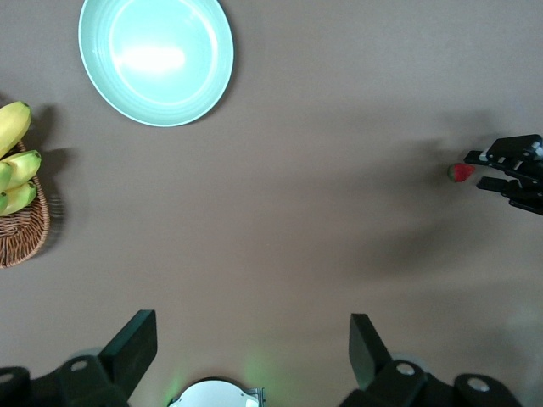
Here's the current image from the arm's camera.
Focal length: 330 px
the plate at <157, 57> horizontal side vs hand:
Left.
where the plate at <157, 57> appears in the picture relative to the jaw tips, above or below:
Above.
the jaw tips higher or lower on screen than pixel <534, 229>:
Lower.
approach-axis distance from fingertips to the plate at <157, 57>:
30.7 centimeters.
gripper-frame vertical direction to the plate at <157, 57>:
Up.
